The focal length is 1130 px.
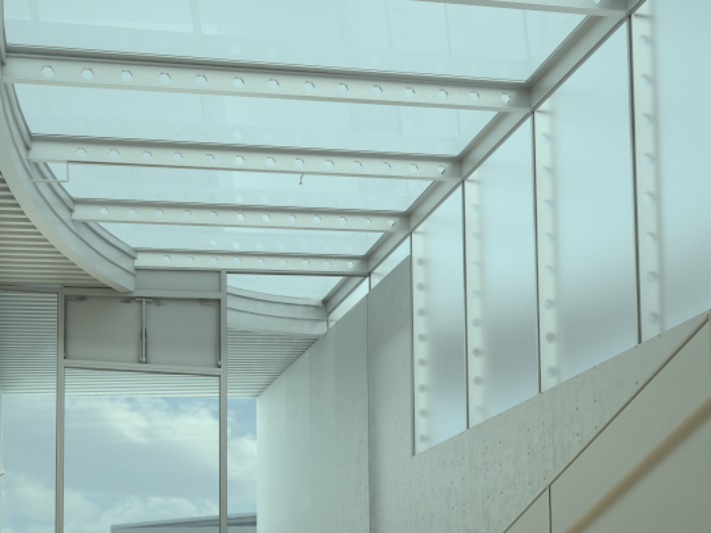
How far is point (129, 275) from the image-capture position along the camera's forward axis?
1440cm

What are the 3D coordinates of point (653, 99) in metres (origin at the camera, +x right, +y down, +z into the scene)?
(2.14, -1.15, 8.62)

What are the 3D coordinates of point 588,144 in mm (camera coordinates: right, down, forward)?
(1866, -932, 9556)

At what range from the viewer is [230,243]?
14.6 metres

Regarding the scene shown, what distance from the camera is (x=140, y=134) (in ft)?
36.9

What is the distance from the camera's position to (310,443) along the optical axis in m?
14.5

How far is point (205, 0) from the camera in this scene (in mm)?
9011

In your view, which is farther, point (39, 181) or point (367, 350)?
point (367, 350)

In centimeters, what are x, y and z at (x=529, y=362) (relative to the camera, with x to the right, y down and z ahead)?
(155, 85, 1017)

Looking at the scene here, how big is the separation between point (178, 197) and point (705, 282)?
6825 millimetres

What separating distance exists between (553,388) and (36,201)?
17.5ft

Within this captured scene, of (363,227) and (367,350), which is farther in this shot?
(367,350)

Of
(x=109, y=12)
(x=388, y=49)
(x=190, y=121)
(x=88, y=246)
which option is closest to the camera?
(x=109, y=12)

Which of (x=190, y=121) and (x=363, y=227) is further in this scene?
(x=363, y=227)

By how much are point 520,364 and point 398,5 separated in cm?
320

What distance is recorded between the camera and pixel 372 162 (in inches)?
474

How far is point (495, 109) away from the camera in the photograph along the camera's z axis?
419 inches

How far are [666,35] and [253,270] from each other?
747 cm

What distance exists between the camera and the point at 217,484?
1397 cm

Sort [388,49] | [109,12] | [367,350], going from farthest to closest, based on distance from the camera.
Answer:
[367,350], [388,49], [109,12]

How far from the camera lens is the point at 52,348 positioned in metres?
14.0

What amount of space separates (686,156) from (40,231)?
6.72 metres

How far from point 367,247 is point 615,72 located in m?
6.24
